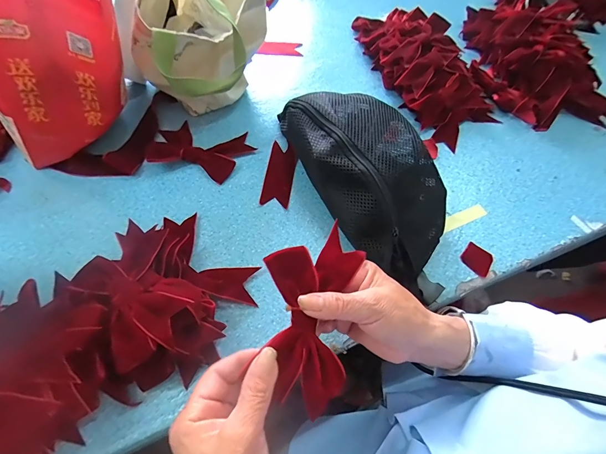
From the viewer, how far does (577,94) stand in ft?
1.628

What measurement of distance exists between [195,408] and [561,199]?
50.5cm

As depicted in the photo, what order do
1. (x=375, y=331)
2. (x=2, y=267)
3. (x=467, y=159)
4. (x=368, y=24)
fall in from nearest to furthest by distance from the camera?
1. (x=375, y=331)
2. (x=2, y=267)
3. (x=467, y=159)
4. (x=368, y=24)

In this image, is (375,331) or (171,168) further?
(171,168)

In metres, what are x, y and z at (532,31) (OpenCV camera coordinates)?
(0.379, -0.323, 0.516)

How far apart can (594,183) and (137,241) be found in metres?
0.602

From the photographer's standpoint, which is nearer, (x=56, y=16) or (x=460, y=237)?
(x=56, y=16)

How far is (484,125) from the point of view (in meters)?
0.493

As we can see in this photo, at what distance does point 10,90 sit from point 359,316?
419 mm

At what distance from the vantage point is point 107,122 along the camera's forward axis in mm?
401

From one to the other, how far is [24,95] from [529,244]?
0.611m

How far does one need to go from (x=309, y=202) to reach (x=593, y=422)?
317 mm

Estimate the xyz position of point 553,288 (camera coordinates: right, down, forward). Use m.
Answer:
(0.881, 0.215, 1.097)

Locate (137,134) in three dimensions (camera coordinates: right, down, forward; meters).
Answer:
(-0.239, -0.133, 0.449)

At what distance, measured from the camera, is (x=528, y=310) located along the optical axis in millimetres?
322

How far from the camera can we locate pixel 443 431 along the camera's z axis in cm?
25.0

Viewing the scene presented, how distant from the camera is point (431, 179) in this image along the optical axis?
369 mm

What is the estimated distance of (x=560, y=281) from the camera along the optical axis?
3.579 ft

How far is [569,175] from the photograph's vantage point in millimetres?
446

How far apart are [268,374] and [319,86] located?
0.460 metres

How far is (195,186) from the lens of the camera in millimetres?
420

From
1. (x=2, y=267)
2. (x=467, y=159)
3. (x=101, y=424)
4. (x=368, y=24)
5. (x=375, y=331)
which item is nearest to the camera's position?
(x=375, y=331)

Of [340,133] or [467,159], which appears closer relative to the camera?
[340,133]
